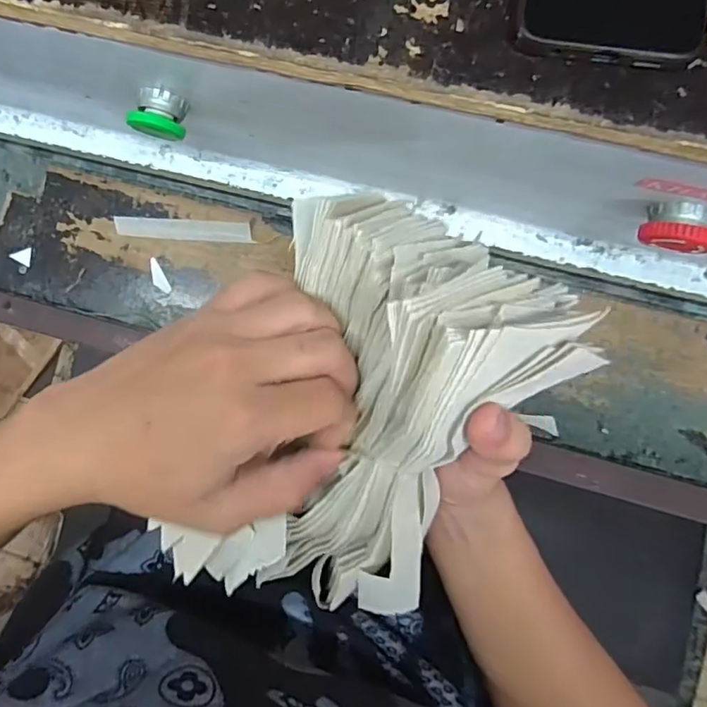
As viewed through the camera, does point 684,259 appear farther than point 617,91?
Yes

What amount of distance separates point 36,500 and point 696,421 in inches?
21.87

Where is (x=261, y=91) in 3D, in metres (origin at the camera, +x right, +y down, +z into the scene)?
(-0.076, -0.216, 0.426)

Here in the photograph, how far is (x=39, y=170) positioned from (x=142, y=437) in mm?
463

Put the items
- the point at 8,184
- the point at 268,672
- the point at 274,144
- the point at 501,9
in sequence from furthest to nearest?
the point at 8,184 → the point at 274,144 → the point at 268,672 → the point at 501,9

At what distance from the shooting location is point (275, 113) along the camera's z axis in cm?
43.3

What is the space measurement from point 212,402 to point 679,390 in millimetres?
496

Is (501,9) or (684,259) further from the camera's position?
(684,259)

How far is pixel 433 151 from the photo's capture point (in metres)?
0.445

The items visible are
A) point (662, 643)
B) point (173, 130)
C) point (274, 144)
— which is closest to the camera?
point (173, 130)

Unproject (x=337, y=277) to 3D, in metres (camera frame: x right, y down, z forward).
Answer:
(-0.009, -0.038, 0.265)

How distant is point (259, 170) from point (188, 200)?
0.427 feet

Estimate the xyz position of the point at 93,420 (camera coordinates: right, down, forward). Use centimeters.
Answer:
(-11.1, 2.7, 23.0)

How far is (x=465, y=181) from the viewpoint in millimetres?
453

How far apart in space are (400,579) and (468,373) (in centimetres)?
14.1

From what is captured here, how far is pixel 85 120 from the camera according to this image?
438 mm

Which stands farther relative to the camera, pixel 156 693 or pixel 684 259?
pixel 684 259

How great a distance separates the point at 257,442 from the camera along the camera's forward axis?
0.741 ft

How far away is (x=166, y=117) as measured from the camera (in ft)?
1.084

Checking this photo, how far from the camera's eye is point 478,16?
0.801ft

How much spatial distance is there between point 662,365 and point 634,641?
4.052 ft

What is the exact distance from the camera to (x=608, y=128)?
0.826ft

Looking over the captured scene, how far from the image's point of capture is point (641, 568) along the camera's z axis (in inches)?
61.20
